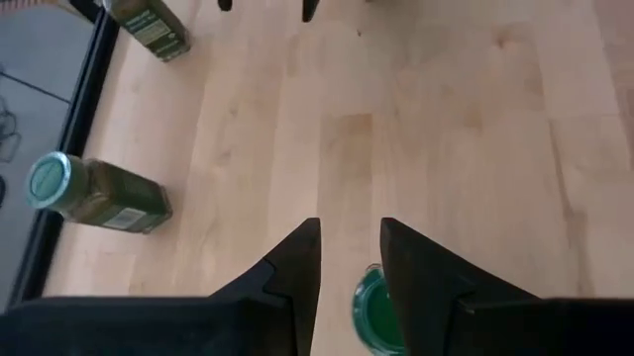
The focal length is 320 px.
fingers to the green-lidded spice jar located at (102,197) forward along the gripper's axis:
13.4 centimetres
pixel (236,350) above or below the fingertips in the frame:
below
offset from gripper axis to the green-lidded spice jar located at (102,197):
left by 18.2 centimetres; down by 4.2 centimetres
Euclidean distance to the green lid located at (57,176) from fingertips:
23.4 centimetres
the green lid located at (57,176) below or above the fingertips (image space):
above
